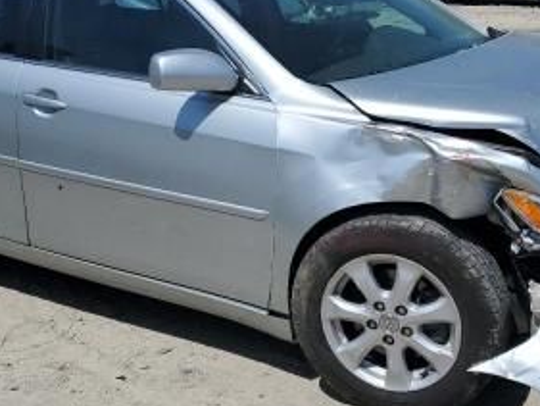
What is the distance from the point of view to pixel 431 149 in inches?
137

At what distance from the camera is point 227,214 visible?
3907 millimetres

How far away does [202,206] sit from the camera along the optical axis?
3964 mm

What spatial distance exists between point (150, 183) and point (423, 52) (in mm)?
1231

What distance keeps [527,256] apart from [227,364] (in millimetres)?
1389

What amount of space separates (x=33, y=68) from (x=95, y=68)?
1.07 ft

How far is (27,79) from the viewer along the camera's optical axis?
448cm

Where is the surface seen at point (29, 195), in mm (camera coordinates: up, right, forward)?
(33, -1000, 4533)

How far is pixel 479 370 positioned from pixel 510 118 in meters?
0.81

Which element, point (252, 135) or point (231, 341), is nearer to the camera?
point (252, 135)

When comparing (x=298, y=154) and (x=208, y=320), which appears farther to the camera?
(x=208, y=320)

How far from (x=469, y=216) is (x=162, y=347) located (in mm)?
1610

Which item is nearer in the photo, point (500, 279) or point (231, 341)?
point (500, 279)

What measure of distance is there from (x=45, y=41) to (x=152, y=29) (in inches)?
22.3

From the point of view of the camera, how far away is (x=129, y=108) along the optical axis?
4.15m

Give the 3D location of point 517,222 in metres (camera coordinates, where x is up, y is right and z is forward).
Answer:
(-0.06, 0.78, 3.37)

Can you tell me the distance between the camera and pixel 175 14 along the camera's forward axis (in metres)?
4.16

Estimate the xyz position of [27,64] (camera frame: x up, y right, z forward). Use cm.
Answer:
(58, -101, 453)

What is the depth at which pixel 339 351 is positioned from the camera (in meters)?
3.73

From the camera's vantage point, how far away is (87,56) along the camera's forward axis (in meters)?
4.38

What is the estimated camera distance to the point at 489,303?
11.1 feet
